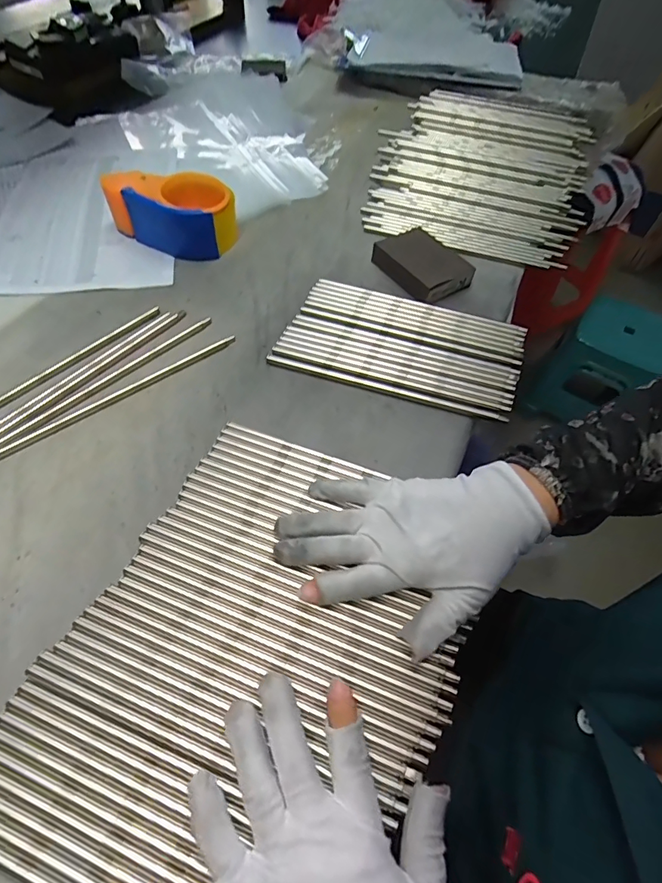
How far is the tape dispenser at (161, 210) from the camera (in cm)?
49.6
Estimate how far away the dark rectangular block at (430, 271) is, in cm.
48.7
